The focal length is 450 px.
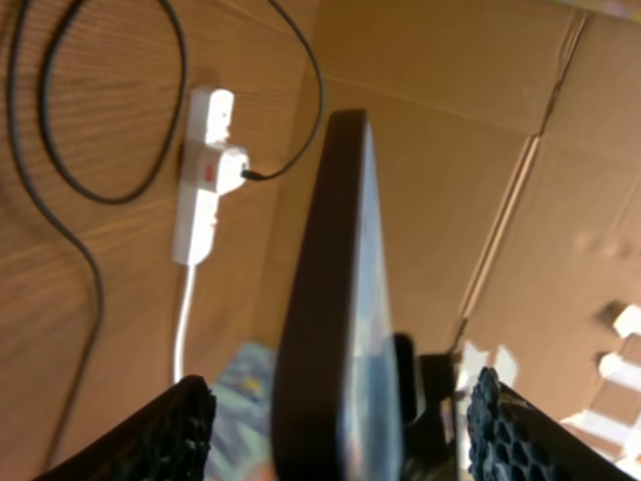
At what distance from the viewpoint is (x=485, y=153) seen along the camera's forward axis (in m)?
0.801

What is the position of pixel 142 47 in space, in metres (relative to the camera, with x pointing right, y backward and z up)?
(-0.147, -0.378, 0.160)

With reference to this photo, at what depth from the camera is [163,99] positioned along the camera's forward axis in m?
0.428

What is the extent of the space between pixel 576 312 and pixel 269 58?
28.59 inches

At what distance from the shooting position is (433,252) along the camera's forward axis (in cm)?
87.4

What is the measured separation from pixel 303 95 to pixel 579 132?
50.1 cm

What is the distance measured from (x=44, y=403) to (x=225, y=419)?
2.583 feet

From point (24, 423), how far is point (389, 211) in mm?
654

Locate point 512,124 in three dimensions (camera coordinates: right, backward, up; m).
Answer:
(0.342, -0.777, 0.207)

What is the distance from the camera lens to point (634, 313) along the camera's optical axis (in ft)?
2.677

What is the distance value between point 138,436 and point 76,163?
0.329 metres

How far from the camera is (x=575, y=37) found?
0.716 m

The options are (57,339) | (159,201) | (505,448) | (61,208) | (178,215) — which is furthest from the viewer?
(178,215)

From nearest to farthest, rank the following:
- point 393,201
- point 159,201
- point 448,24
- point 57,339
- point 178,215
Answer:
1. point 57,339
2. point 159,201
3. point 178,215
4. point 448,24
5. point 393,201

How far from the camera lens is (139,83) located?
0.387 metres

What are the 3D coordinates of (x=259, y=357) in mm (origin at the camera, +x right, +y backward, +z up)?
(-139, -1047, -271)

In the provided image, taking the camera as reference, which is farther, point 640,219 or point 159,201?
point 640,219

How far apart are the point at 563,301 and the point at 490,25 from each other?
1.733ft

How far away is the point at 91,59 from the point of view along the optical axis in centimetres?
32.8

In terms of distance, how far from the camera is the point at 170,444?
0.077 m

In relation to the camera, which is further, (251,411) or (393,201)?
(251,411)

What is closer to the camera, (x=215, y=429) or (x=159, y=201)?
(x=159, y=201)

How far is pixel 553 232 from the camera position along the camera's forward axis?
2.656 feet
